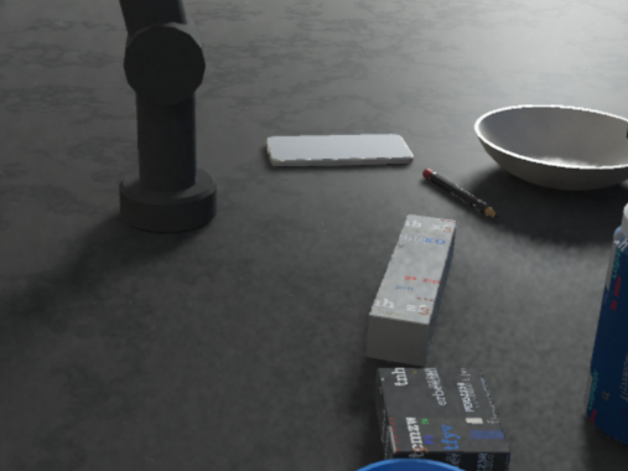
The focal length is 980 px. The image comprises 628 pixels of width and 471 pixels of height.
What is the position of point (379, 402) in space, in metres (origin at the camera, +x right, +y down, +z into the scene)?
(0.043, 0.110, 0.653)

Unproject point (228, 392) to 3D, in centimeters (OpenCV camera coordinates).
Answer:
(-5.9, 10.9, 68.3)

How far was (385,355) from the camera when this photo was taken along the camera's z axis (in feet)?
2.376

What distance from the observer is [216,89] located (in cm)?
129.2

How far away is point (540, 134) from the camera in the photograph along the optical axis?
1122 mm

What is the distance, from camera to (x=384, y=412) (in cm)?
62.9

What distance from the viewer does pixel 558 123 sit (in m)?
1.126

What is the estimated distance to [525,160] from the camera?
979mm

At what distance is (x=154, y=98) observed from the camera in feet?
2.781

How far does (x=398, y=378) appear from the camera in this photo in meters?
0.657

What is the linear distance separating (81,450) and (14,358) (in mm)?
122
